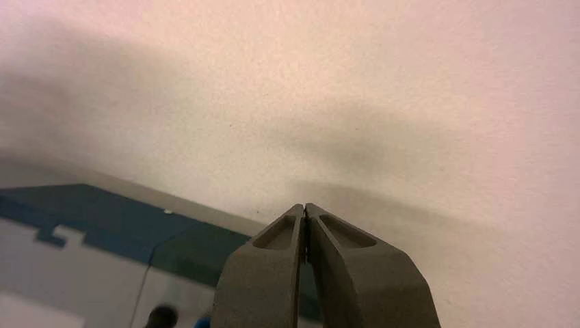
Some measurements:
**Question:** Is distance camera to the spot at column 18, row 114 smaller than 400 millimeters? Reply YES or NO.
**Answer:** YES

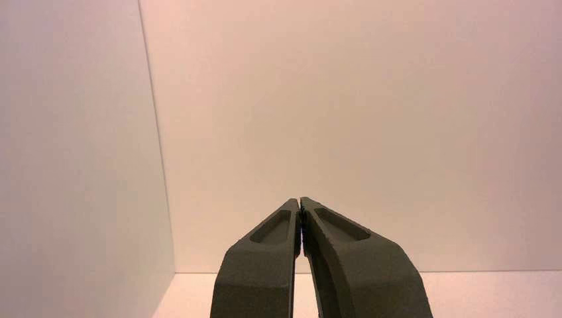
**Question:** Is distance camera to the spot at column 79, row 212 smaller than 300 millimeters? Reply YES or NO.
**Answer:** NO

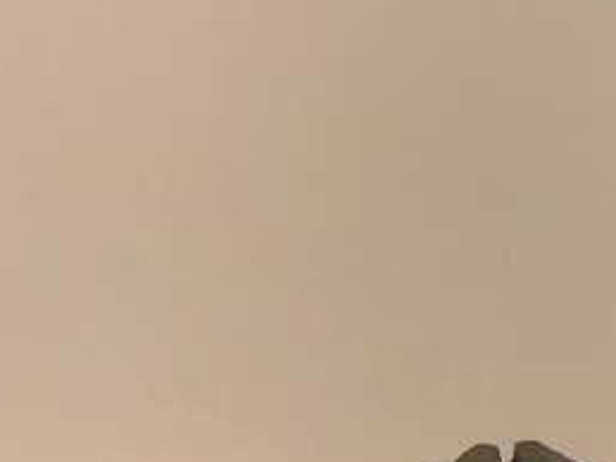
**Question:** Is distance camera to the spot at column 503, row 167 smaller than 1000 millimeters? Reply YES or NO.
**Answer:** YES

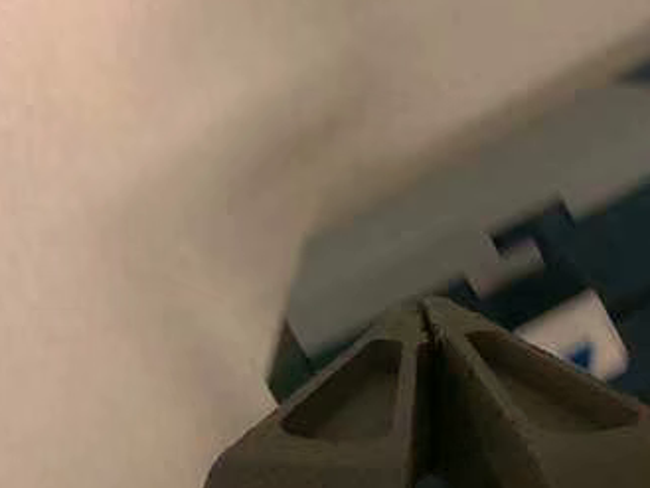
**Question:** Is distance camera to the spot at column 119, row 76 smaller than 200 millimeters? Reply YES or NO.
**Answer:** NO

